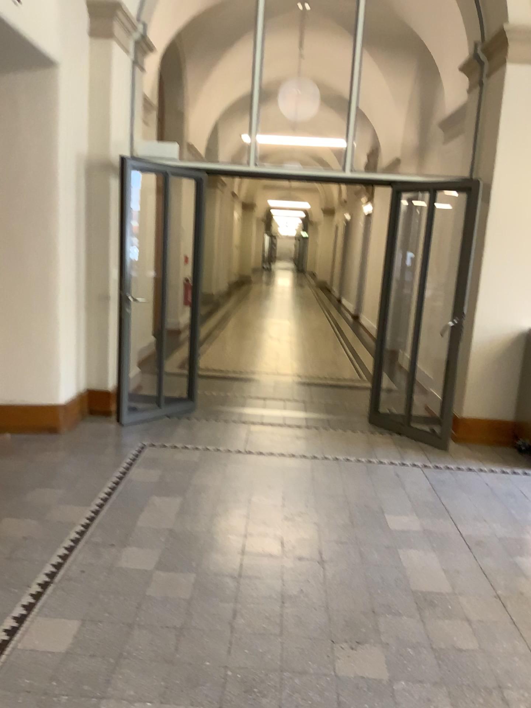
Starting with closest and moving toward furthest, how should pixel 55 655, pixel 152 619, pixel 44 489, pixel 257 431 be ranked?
1. pixel 55 655
2. pixel 152 619
3. pixel 44 489
4. pixel 257 431

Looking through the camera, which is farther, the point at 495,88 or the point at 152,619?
the point at 495,88

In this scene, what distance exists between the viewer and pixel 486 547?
3.16 metres

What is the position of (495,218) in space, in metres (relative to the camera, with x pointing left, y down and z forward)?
(-1.83, -1.01, 4.69)

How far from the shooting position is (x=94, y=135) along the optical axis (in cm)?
473

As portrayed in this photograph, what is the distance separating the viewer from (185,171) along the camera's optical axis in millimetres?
4895

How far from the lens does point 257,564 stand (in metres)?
2.87

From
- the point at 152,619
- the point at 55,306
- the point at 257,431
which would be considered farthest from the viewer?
the point at 257,431

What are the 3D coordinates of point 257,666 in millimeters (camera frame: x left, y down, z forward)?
(27, 1182, 2182)

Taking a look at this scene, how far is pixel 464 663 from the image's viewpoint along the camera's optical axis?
7.43 ft

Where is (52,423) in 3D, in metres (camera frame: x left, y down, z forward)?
(1.64, 0.59, 4.57)

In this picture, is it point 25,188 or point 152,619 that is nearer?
point 152,619

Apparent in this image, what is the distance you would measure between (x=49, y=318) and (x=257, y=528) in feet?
7.50

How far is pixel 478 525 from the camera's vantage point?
3420 millimetres

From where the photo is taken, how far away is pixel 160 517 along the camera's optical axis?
3.28 meters

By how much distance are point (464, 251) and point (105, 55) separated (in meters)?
3.28

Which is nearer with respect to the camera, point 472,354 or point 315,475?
point 315,475

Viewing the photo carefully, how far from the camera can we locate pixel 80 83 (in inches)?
175

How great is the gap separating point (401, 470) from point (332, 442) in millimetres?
676

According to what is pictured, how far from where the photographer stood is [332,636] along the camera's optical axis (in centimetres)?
238

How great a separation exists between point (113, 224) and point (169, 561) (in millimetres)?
2952

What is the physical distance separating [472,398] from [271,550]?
269 centimetres

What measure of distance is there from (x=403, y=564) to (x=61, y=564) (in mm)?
1661
